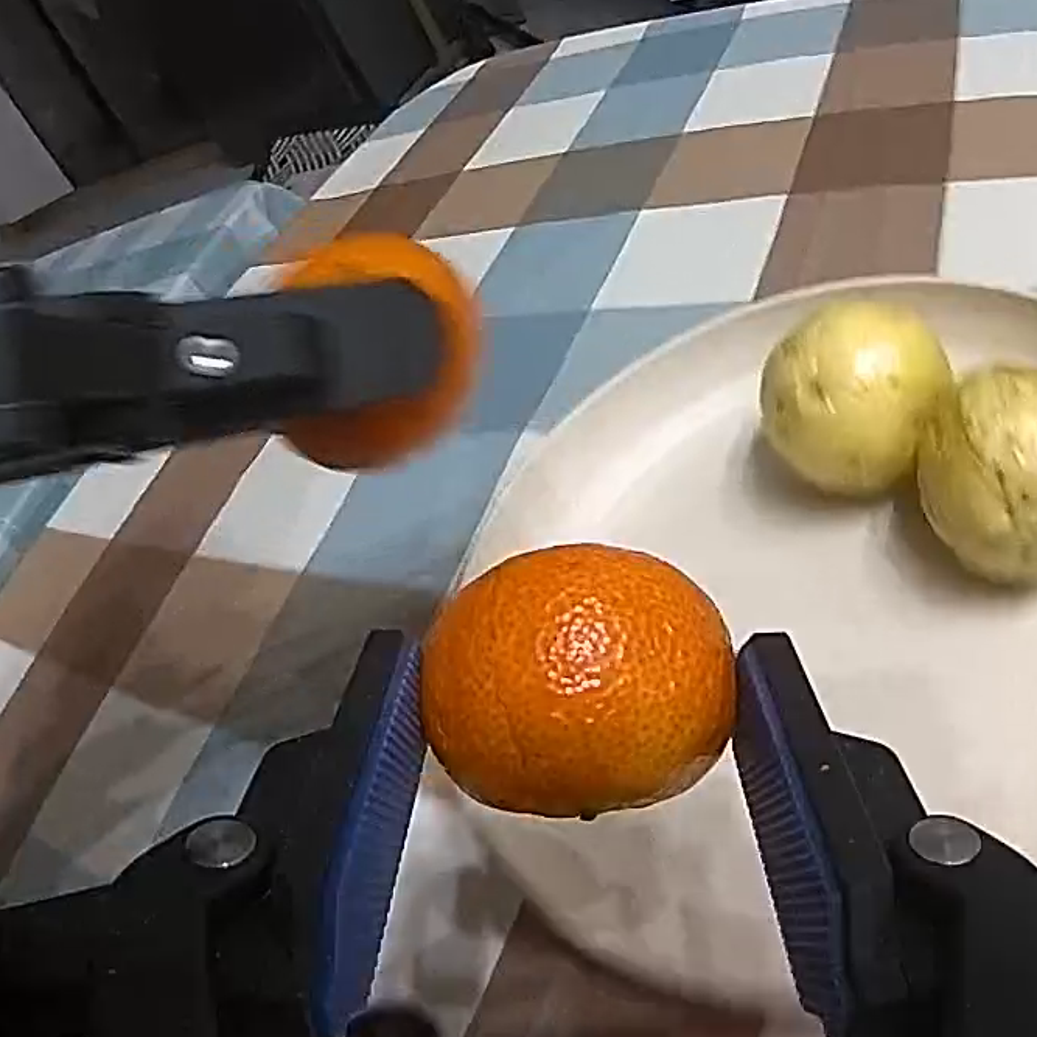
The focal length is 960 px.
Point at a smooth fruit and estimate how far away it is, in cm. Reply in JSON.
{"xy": [579, 678], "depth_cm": 10.5}
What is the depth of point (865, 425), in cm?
22.2
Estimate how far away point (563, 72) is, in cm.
55.6
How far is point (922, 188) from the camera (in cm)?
33.8
